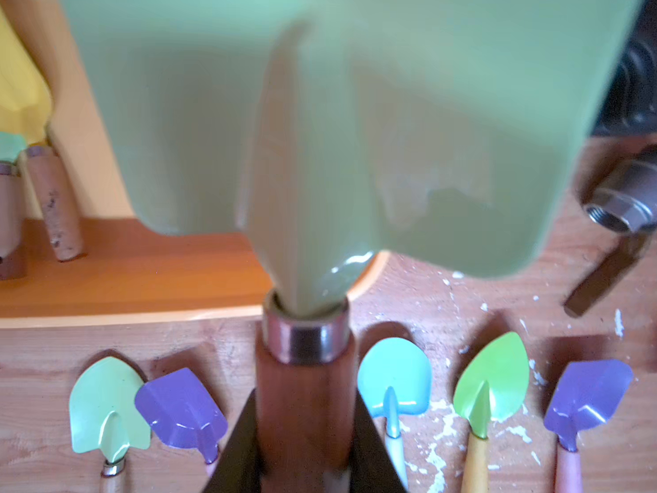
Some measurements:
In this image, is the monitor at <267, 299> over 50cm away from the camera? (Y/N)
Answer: not in the image
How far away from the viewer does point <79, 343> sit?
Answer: 27.0cm
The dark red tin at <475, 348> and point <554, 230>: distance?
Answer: no dark red tin visible
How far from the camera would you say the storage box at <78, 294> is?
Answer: 21.2cm
